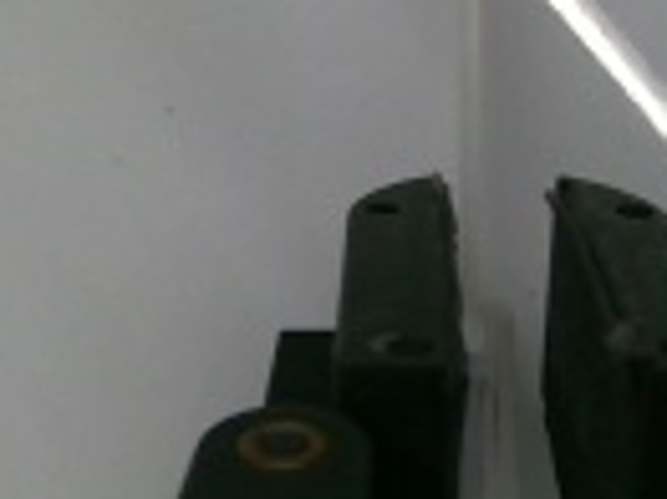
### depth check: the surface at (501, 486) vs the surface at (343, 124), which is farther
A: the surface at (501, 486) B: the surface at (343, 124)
B

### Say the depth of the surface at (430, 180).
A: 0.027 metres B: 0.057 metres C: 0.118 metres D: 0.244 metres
C

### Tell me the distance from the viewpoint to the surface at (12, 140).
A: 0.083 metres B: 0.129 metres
B

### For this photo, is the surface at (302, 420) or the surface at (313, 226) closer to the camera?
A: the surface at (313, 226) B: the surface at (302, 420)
B

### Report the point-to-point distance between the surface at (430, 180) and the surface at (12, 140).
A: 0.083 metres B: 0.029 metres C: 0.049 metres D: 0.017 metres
C

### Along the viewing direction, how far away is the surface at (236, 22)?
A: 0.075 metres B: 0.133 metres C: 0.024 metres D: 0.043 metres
B

